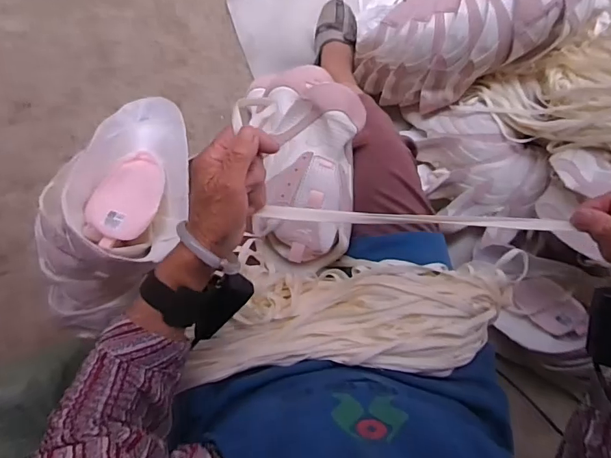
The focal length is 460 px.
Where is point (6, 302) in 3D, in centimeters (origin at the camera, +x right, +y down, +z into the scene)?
(-66.5, 16.3, 102.4)

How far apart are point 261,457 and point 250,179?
8.58 inches

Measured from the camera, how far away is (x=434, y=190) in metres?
0.874

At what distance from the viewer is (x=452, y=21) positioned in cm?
77.2

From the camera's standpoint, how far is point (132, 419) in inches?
16.14

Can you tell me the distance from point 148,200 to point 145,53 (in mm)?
588

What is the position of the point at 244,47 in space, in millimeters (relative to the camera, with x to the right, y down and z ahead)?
(-136, -406, 1029)

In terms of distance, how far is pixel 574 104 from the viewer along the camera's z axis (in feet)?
2.444

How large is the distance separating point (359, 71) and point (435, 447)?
733 mm

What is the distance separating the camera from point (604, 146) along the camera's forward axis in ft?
2.315

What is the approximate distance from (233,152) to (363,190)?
24.1 centimetres

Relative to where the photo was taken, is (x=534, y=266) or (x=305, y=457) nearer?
(x=305, y=457)

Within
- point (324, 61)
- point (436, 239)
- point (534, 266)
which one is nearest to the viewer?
point (436, 239)

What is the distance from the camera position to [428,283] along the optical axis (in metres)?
0.534

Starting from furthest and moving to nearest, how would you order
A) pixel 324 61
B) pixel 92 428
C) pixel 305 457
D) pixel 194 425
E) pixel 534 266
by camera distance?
pixel 324 61, pixel 534 266, pixel 194 425, pixel 92 428, pixel 305 457

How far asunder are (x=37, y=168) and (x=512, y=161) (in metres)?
0.989

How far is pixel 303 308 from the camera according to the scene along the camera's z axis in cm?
53.8

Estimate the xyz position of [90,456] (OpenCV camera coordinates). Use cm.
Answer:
(-15.7, 16.6, 33.6)

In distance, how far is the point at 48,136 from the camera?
3.410 feet

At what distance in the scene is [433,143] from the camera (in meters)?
0.882

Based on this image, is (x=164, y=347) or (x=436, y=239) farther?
(x=436, y=239)

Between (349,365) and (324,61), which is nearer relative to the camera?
(349,365)

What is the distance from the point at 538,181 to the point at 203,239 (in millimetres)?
661
